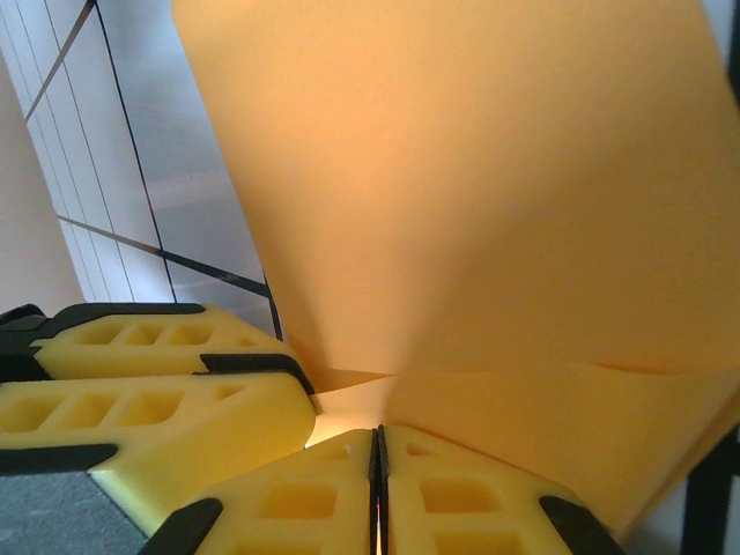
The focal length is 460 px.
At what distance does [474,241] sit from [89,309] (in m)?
0.111

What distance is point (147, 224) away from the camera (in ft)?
0.678

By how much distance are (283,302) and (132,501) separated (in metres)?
0.056

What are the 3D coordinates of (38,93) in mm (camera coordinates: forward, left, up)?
(350, 256, 146)

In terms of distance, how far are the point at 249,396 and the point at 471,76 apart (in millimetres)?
69

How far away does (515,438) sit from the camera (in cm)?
7.1

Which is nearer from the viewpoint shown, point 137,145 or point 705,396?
point 705,396

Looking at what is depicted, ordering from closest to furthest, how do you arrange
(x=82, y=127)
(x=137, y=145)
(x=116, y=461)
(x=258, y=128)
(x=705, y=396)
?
(x=705, y=396)
(x=116, y=461)
(x=258, y=128)
(x=137, y=145)
(x=82, y=127)

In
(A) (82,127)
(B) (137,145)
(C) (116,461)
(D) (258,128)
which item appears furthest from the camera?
(A) (82,127)

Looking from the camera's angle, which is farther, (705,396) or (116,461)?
(116,461)

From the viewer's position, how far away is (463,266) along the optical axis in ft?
0.233

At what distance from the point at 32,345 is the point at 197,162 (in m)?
0.066

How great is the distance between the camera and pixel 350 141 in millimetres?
81

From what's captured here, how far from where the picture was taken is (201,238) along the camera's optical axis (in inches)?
6.08

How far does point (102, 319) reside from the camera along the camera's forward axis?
120 mm

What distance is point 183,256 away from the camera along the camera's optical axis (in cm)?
17.7

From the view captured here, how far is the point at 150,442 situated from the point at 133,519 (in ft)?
0.043

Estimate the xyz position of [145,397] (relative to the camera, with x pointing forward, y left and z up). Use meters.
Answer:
(0.092, 0.045, -0.023)

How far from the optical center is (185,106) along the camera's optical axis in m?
0.132

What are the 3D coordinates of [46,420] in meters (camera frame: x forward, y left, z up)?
(0.085, 0.061, -0.026)

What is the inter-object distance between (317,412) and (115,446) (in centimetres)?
4.5

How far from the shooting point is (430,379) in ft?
0.272

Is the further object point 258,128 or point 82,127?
point 82,127
